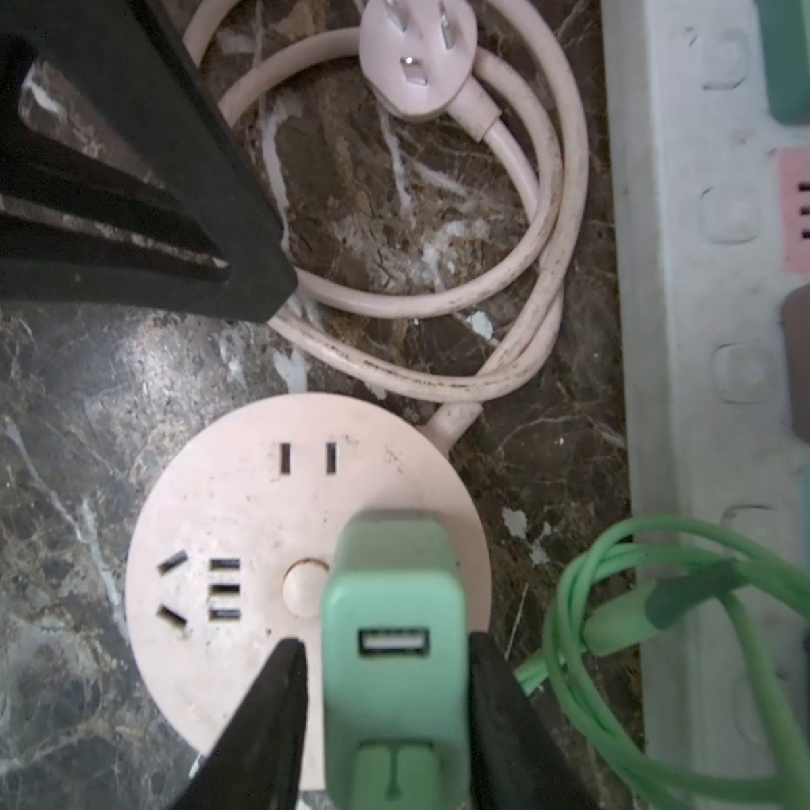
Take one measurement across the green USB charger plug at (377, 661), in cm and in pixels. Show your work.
True size ≈ 2.5 cm
Edges: (322, 661), (466, 661)
Size in the image = 466 - 322 = 144 px
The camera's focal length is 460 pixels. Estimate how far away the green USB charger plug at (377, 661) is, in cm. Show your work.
Distance from the camera = focal length × true size / size in the image = 460 × 2.5 / 144 = 8.0 cm
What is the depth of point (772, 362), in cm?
12.4
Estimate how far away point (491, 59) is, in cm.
14.8
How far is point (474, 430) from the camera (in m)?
0.154
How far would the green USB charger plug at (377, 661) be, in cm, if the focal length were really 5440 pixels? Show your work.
Distance from the camera = focal length × true size / size in the image = 5440 × 2.5 / 144 = 94.4 cm
